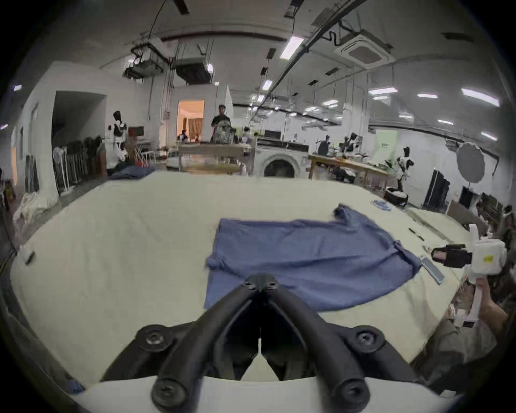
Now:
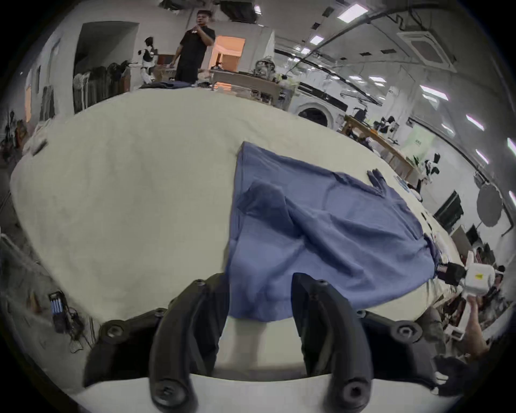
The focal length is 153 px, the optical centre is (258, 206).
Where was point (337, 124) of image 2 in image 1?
[303, 166]
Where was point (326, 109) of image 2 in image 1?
[289, 156]
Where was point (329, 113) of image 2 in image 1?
[293, 159]
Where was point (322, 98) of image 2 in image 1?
[283, 146]
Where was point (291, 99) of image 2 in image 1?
[254, 158]
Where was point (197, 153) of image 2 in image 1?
[159, 287]
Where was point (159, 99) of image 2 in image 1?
[124, 201]
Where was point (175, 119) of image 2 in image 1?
[136, 238]
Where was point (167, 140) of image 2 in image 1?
[132, 272]
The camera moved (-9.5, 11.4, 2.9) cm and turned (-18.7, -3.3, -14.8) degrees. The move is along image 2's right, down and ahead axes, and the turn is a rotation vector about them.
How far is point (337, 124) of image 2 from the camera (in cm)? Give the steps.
Match in image 1: (303, 166)
Lens distortion: too large to triangulate
Depth ≈ 137.4 cm
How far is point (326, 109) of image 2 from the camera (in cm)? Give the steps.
Match in image 1: (289, 156)
Lens distortion: too large to triangulate
Depth ≈ 127.4 cm
